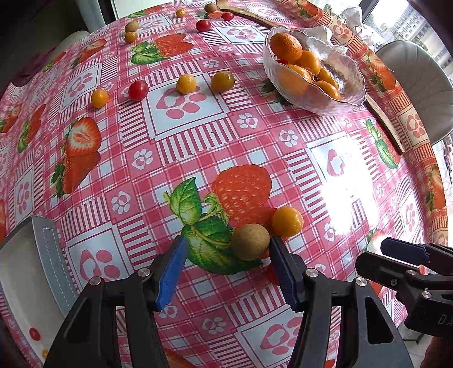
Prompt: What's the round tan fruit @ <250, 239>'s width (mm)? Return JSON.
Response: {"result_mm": 26}

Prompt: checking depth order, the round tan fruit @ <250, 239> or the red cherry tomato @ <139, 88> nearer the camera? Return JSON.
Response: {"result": "round tan fruit"}

